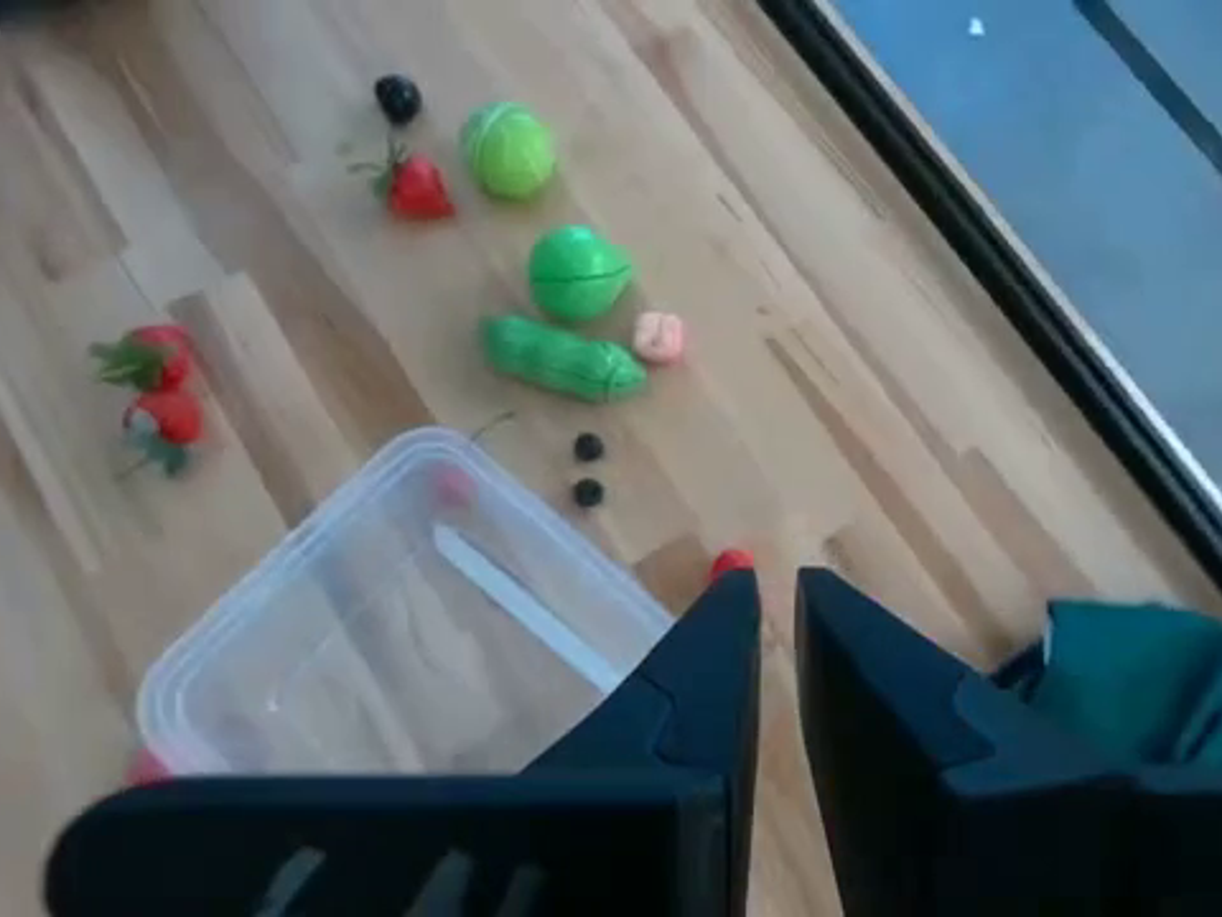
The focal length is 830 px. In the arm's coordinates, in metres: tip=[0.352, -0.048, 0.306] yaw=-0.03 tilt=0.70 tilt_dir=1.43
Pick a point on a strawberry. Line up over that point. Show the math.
Strawberry: pixel (146, 365)
Where the gripper would land: (660, 707)
Gap right in the picture ≈ -0.253 m
Gap up in the picture ≈ 0.152 m
Picture right, in the arm's axes = (cos(yaw), sin(yaw)) = (cos(-0.03), sin(-0.03)) = (1.000, -0.030)
Picture up, in the arm's axes = (-sin(yaw), cos(yaw)) = (0.030, 1.000)
Move = gap right * picture right + gap up * picture up = -0.253 * (1.000, -0.030) + 0.152 * (0.030, 1.000) = (-0.248, 0.160) m
Goal = tip + move = (0.352, -0.048) + (-0.248, 0.160) = (0.104, 0.112) m
Length of the move = sqrt((-0.248)^2 + 0.160^2) = 0.295 m
Already lined up (within 0.02 m)? 0.295 >= 0.02, so no
